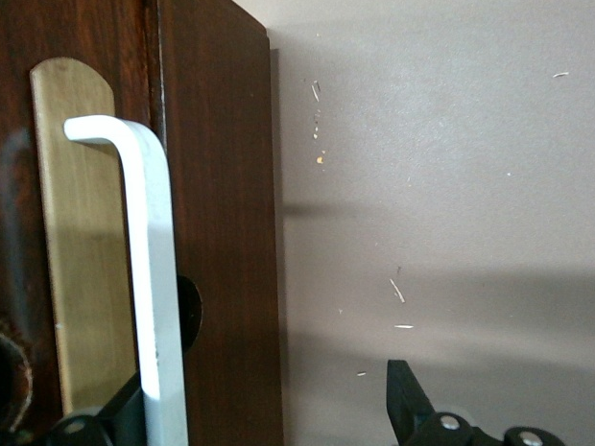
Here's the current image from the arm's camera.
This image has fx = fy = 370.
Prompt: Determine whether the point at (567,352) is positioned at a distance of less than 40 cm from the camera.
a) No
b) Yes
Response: b

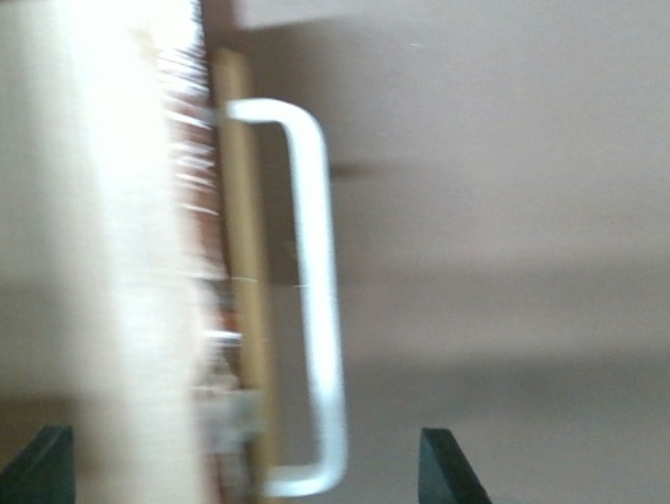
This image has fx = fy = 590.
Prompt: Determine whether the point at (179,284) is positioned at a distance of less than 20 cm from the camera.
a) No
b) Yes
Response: a

